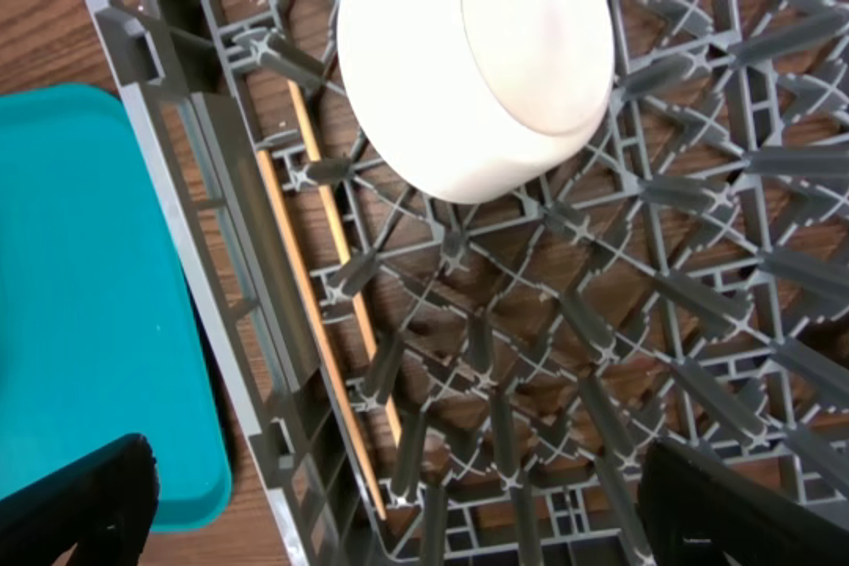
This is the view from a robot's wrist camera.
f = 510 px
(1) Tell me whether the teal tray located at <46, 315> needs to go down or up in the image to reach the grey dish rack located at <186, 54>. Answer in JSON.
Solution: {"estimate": "up"}
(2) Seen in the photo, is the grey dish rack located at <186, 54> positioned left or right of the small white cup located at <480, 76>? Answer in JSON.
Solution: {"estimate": "left"}
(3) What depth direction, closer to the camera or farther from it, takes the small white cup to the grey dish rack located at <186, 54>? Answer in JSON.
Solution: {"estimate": "farther"}
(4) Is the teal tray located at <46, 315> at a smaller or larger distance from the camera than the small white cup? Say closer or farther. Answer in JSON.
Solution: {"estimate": "farther"}
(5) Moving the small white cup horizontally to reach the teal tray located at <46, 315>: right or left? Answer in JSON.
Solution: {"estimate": "left"}
